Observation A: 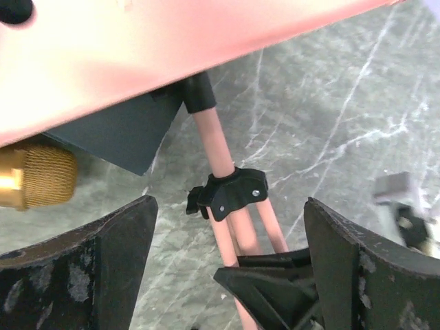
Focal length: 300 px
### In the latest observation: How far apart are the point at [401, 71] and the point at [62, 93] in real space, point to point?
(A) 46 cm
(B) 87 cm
(A)

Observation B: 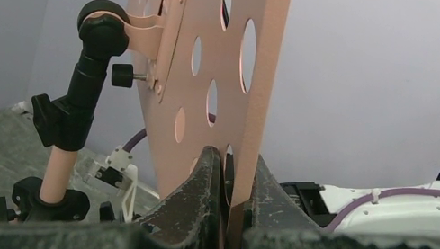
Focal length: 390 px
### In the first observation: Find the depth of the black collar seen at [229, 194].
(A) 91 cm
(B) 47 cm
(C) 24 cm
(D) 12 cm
(C)

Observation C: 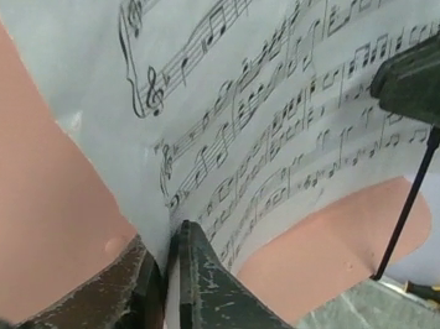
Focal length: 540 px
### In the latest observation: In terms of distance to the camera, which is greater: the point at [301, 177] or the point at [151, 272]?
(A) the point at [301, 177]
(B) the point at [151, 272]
(A)

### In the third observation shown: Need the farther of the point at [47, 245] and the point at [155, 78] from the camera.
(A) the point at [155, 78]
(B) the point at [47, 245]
(B)

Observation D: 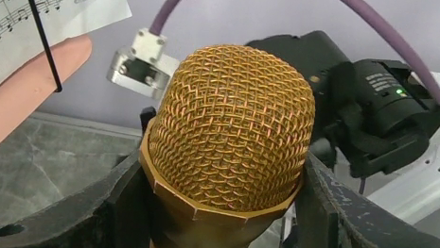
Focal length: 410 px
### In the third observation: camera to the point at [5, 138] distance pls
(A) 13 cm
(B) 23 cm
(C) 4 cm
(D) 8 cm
(A)

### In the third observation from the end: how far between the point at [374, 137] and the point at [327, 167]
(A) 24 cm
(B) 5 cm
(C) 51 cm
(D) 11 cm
(D)

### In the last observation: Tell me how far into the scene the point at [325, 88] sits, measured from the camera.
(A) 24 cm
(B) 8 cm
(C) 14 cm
(A)

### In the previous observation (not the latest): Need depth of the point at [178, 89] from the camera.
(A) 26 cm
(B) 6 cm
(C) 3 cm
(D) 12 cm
(D)

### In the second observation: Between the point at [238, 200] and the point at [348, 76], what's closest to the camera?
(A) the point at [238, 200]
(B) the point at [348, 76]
(A)

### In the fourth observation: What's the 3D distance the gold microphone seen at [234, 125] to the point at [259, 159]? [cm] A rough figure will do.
1 cm.

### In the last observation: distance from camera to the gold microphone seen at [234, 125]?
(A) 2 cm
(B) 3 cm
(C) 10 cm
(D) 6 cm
(C)

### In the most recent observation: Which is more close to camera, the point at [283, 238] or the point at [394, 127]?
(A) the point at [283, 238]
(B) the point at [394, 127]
(B)

